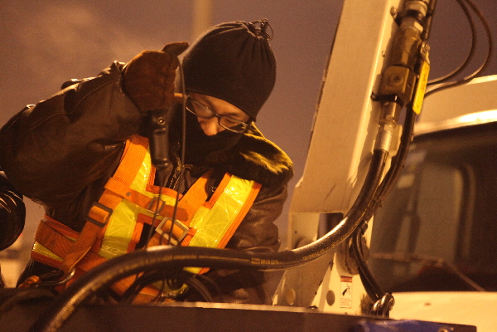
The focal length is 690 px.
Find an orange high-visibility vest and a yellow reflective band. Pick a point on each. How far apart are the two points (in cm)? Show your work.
Orange high-visibility vest: pixel (144, 208), depth ≈ 147.5 cm
Yellow reflective band: pixel (125, 217), depth ≈ 147.1 cm
Gap in the image plane ≈ 4.4 cm
Depth gap = 147.5 − 147.1 = 0.4 cm
Straight-line distance = √(gap in the image plane² + depth gap²) = √(4.4² + 0.4²) = 4.4 cm
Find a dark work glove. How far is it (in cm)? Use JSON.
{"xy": [152, 77], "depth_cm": 127.2}
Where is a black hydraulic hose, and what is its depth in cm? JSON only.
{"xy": [373, 208], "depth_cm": 156.4}
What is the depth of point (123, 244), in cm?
148.1
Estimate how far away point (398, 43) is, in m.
1.612
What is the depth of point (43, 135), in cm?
130.2
